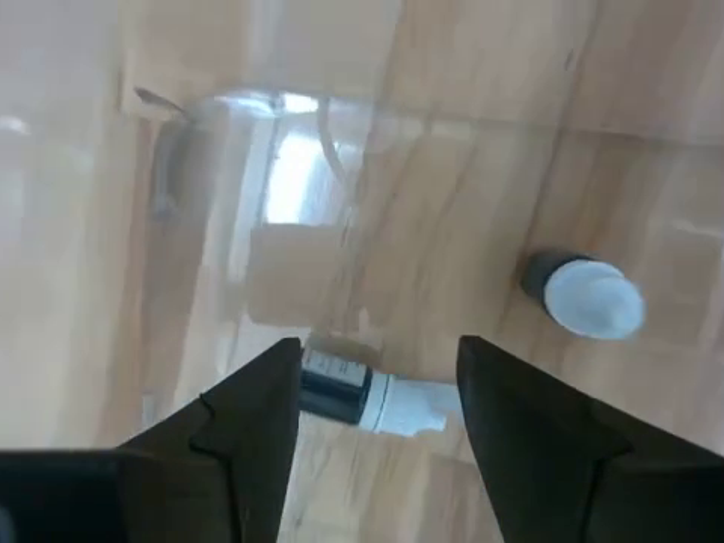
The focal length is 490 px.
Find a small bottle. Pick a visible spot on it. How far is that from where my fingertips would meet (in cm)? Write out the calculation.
Where the fingertips would meet: at (384, 361), depth ≈ 11.0 cm
Small bottle: at (578, 285), depth ≈ 11.5 cm
Ahead = object depth − fingertip depth = 11.5 − 11.0 = 0.5 cm
Right of the fingertips ≈ 4.7 cm
Down from the fingertips ≈ -1.7 cm
Distance = √(ahead² + right² + down²) = √(0.5² + 4.7² + (-1.7)²) = 5.0 cm
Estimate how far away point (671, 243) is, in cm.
14.6
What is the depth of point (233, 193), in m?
0.159
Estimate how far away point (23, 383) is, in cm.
18.2
